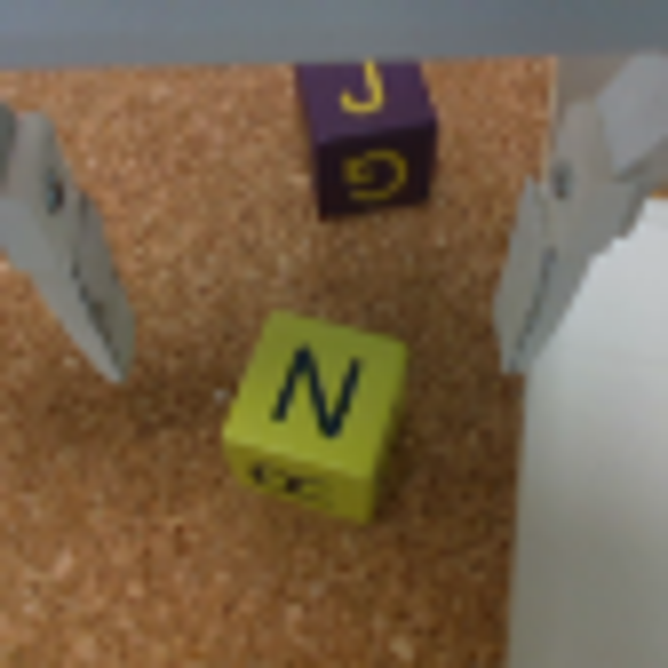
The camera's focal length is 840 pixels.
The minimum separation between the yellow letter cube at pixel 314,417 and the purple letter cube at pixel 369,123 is 5.3 centimetres.
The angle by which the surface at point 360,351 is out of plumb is 88 degrees.
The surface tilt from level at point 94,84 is 0 degrees.
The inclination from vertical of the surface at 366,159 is 1 degree.
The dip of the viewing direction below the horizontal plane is 60 degrees.
